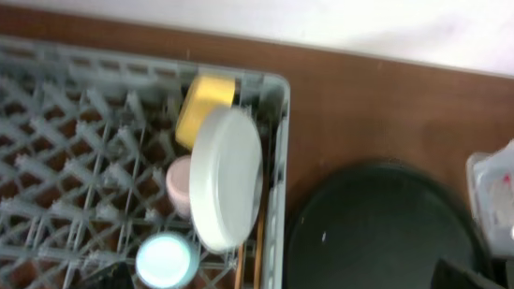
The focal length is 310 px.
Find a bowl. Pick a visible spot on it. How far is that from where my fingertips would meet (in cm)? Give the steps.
Where the fingertips would meet: at (281, 276), depth ≈ 9.5 cm
Bowl: at (206, 101), depth ≈ 38.9 cm
Forward = object depth − fingertip depth = 38.9 − 9.5 = 29.4 cm
Right of the fingertips ≈ -9.9 cm
Down from the fingertips ≈ -12.0 cm
Straight-line distance = √(forward² + right² + down²) = √(29.4² + (-9.9)² + (-12.0)²) = 33.3 cm
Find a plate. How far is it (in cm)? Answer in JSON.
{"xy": [226, 178], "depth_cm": 33.1}
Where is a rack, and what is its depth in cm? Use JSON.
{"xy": [40, 122], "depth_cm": 39.5}
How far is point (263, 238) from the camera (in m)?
0.447
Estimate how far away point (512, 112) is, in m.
0.654
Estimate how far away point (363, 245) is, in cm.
49.4
